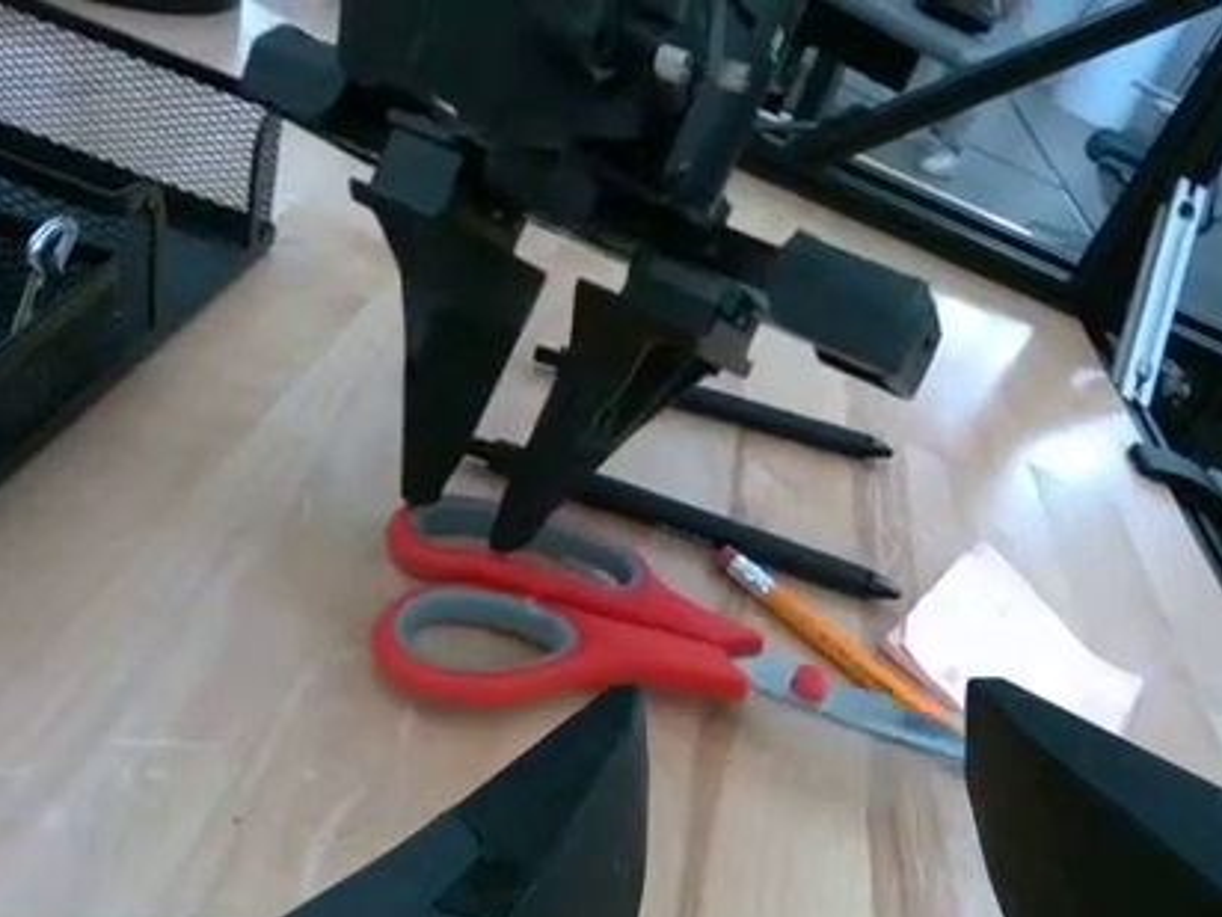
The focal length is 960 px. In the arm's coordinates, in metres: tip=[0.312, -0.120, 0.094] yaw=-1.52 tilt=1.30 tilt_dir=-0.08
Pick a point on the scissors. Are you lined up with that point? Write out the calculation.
Scissors: pixel (615, 627)
Going straight down, the gripper lands: below the picture
Gap right in the picture: about 0.003 m
Gap up in the picture: about 0.106 m
Picture right, in the arm's axes = (cos(yaw), sin(yaw)) = (cos(-1.52), sin(-1.52)) = (0.051, -0.999)
Picture up, in the arm's axes = (-sin(yaw), cos(yaw)) = (0.999, 0.051)
Move = gap right * picture right + gap up * picture up = 0.003 * (0.051, -0.999) + 0.106 * (0.999, 0.051) = (0.106, 0.002) m
Target = tip + move = (0.312, -0.120) + (0.106, 0.002) = (0.418, -0.118) m
Distance to move = sqrt(0.106^2 + 0.002^2) = 0.106 m
Lined up (within 0.02 m)? 0.106 >= 0.02, so no
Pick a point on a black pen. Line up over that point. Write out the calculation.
Black pen: pixel (680, 520)
Going straight down, the gripper lands: below the picture
Gap right in the picture: about 0.020 m
Gap up in the picture: about 0.163 m
Picture right, in the arm's axes = (cos(yaw), sin(yaw)) = (cos(-1.52), sin(-1.52)) = (0.051, -0.999)
Picture up, in the arm's axes = (-sin(yaw), cos(yaw)) = (0.999, 0.051)
Move = gap right * picture right + gap up * picture up = 0.020 * (0.051, -0.999) + 0.163 * (0.999, 0.051) = (0.164, -0.012) m
Target = tip + move = (0.312, -0.120) + (0.164, -0.012) = (0.476, -0.132) m
Distance to move = sqrt(0.164^2 + (-0.012)^2) = 0.164 m
Lined up before moving (within 0.02 m)? 0.164 >= 0.02, so no
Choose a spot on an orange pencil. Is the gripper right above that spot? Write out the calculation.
Orange pencil: pixel (784, 603)
Going straight down, the gripper lands: below the picture
Gap right in the picture: about 0.053 m
Gap up in the picture: about 0.138 m
Picture right, in the arm's axes = (cos(yaw), sin(yaw)) = (cos(-1.52), sin(-1.52)) = (0.051, -0.999)
Picture up, in the arm's axes = (-sin(yaw), cos(yaw)) = (0.999, 0.051)
Move = gap right * picture right + gap up * picture up = 0.053 * (0.051, -0.999) + 0.138 * (0.999, 0.051) = (0.141, -0.046) m
Target = tip + move = (0.312, -0.120) + (0.141, -0.046) = (0.453, -0.166) m
Distance to move = sqrt(0.141^2 + (-0.046)^2) = 0.148 m
Lined up (within 0.02 m)? 0.148 >= 0.02, so no
